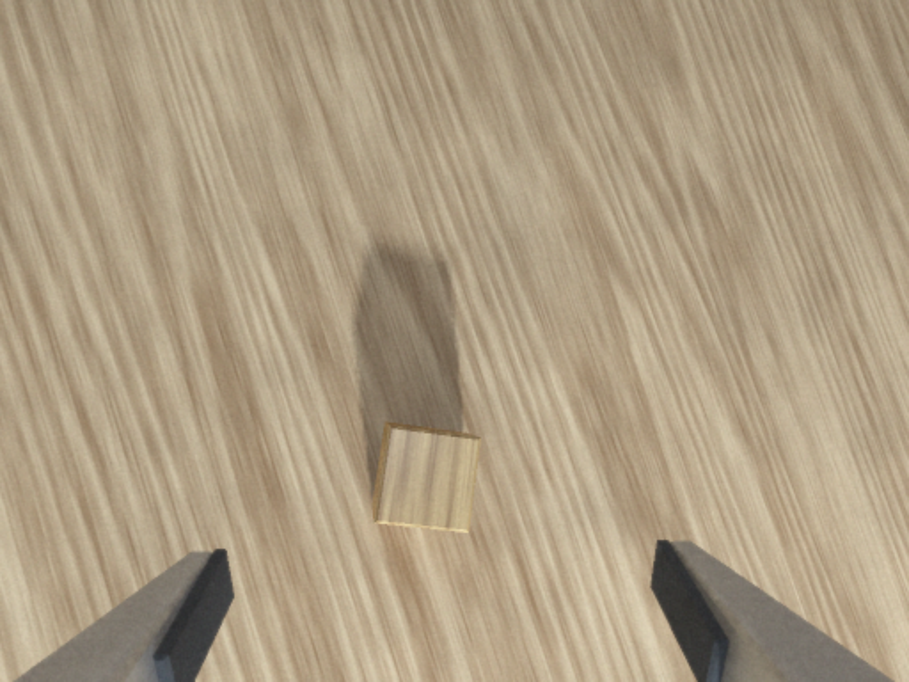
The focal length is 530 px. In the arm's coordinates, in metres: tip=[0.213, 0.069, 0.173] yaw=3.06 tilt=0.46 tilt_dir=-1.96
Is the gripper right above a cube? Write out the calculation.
Cube: pixel (425, 478)
Spot straight below the gripper: (401, 482)
Offset right in the image ≈ 0.009 m
Offset up in the image ≈ 0.001 m
Image right, in the arm's axes = (cos(yaw), sin(yaw)) = (cos(3.06), sin(3.06)) = (-0.997, 0.082)
Image up, in the arm's axes = (-sin(yaw), cos(yaw)) = (-0.082, -0.997)
Move = offset right * image right + offset up * image up = 0.009 * (-0.997, 0.082) + 0.001 * (-0.082, -0.997) = (-0.009, 0.000) m
Goal = tip + move = (0.213, 0.069) + (-0.009, 0.000) = (0.204, 0.069) m
Distance to move = sqrt((-0.009)^2 + 0.000^2) = 0.009 m
Lined up (within 0.02 m)? 0.009 < 0.02, so yes
